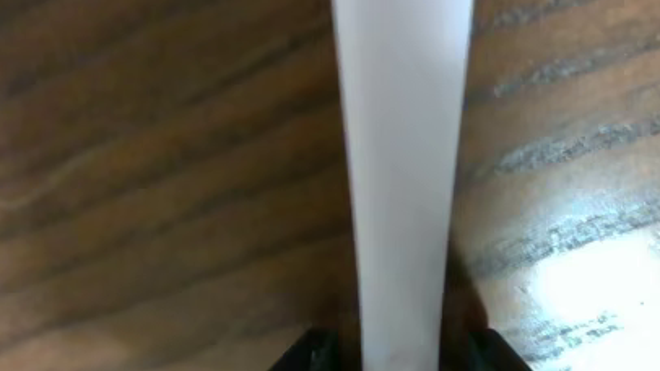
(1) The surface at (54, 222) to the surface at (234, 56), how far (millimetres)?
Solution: 44 mm
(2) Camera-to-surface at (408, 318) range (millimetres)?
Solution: 89 mm
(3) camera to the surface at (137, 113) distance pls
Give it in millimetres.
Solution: 88 mm
